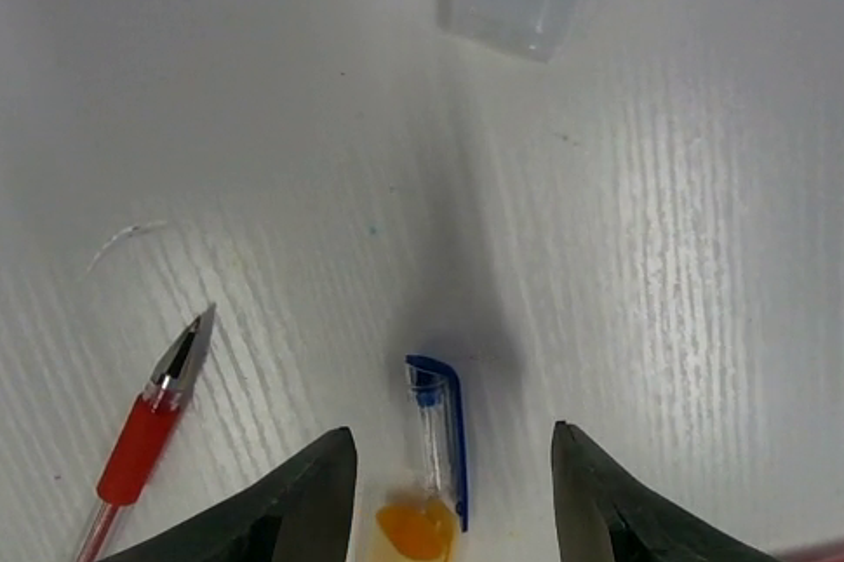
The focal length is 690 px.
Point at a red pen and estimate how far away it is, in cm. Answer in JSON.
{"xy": [162, 402], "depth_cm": 16.3}
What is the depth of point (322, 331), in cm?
16.3
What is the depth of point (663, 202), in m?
0.154
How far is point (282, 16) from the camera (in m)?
0.138
